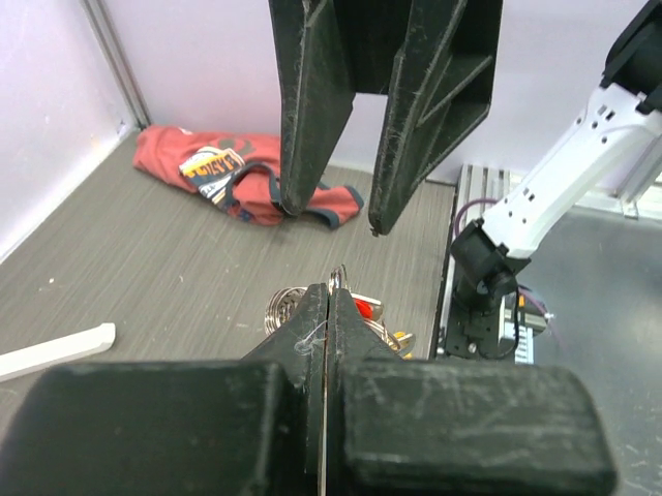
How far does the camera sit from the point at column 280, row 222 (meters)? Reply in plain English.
Measured from the camera, the point at column 280, row 222 is 0.712 m away.

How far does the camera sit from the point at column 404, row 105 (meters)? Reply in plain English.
Measured from the camera, the point at column 404, row 105 is 0.127 m away.

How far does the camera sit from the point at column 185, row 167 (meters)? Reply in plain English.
Measured from the camera, the point at column 185, row 167 is 0.734 m away.

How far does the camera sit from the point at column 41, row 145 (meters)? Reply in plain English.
Measured from the camera, the point at column 41, row 145 is 0.717 m away.

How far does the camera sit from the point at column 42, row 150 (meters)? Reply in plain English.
Measured from the camera, the point at column 42, row 150 is 0.721 m away.

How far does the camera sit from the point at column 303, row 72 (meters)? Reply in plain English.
Measured from the camera, the point at column 303, row 72 is 0.140 m away.

